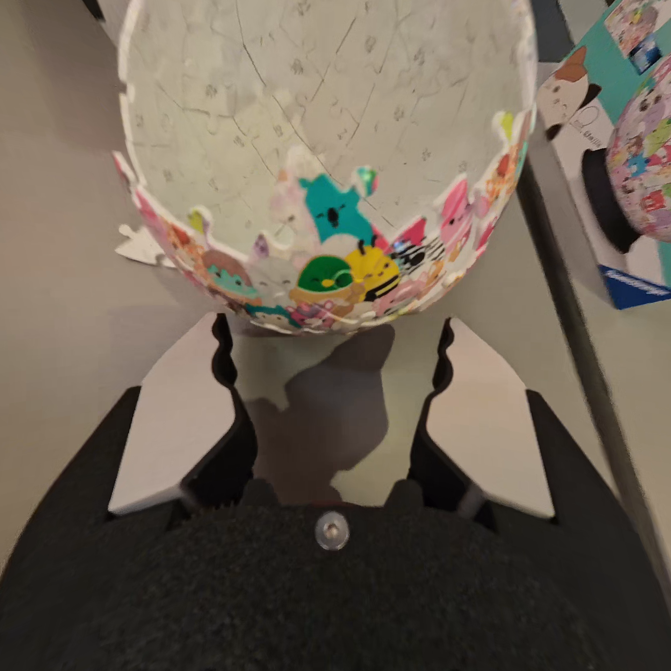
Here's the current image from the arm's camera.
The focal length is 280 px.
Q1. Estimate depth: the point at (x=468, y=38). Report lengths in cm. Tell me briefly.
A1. Looking through the camera, the point at (x=468, y=38) is about 8.0 centimetres away.

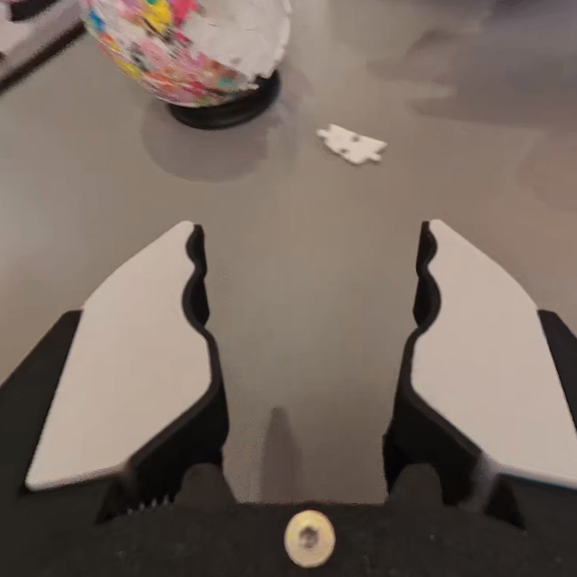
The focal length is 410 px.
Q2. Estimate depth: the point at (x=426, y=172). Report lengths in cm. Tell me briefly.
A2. Looking through the camera, the point at (x=426, y=172) is about 25.6 centimetres away.

